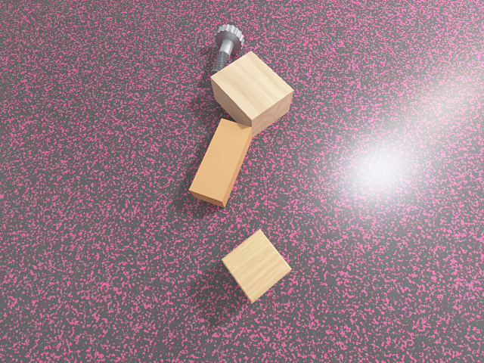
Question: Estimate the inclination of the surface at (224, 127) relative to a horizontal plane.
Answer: 0°

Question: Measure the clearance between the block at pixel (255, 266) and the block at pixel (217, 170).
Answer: 4.7cm

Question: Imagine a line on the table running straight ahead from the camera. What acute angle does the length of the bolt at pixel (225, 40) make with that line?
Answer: 20°

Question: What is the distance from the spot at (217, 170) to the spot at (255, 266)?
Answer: 10.6cm

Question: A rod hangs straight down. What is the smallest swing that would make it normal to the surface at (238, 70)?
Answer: 0°

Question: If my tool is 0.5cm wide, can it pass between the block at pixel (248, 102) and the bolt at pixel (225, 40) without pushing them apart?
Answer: Yes

